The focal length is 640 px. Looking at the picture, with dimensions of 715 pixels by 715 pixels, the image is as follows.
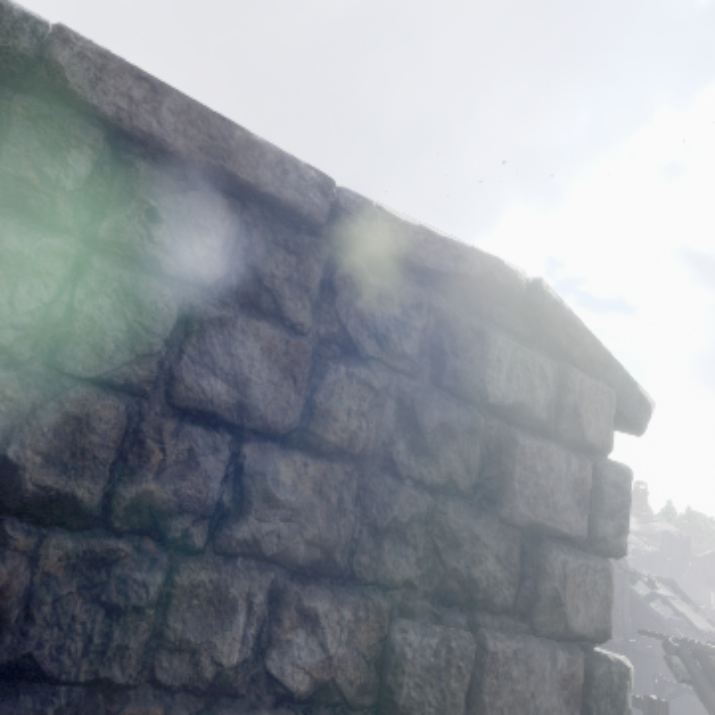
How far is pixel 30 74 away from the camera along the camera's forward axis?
188cm

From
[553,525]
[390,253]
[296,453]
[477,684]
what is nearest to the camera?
[296,453]

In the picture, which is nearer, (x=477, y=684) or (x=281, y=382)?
(x=281, y=382)

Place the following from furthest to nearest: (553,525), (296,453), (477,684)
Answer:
(553,525)
(477,684)
(296,453)

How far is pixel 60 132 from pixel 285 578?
174cm

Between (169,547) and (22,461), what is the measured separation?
0.56 m

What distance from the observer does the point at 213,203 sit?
2.28 meters

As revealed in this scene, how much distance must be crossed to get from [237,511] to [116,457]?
48cm

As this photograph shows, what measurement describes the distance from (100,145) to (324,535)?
1.64 m

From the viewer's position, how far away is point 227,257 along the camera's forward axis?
91.0 inches

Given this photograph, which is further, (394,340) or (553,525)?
(553,525)

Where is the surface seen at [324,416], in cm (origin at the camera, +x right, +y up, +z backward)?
(-14, -21, -256)

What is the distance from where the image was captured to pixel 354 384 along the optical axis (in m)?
2.66

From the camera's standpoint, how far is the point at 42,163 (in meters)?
1.90

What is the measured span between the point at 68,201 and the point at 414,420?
166cm

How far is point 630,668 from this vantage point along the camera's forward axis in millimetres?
3571

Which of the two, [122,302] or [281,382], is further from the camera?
[281,382]

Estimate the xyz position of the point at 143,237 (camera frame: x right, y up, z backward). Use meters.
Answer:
(-0.75, 0.42, -2.11)

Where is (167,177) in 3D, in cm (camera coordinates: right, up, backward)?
(-69, 65, -217)

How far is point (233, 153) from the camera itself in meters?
2.29

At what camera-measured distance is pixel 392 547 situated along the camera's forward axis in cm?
274

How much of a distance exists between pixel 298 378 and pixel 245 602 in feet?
2.58

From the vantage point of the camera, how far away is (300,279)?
2.51 meters
